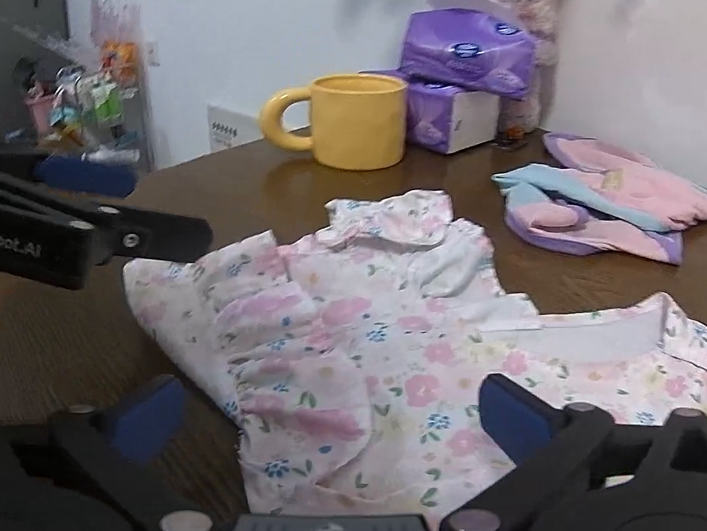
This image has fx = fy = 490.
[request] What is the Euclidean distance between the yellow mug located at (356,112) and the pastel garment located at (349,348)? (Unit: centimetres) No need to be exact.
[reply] 26
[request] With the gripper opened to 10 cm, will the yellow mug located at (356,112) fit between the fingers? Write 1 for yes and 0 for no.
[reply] 0
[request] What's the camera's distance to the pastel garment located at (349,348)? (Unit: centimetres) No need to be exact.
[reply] 24
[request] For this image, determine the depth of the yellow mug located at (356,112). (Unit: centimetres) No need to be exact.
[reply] 44
